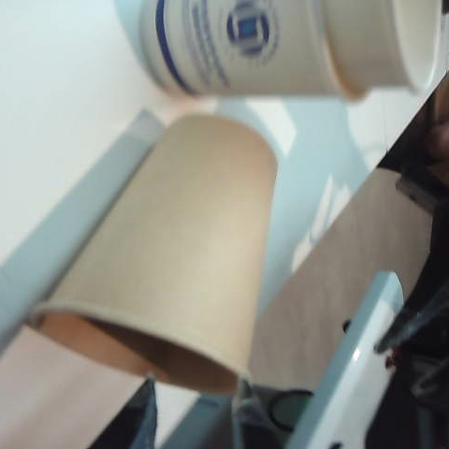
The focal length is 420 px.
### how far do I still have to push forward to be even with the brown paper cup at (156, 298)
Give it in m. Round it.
The approach-axis offset between the TCP and the brown paper cup at (156, 298) is 0.03 m.

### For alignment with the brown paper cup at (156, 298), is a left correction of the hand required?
yes

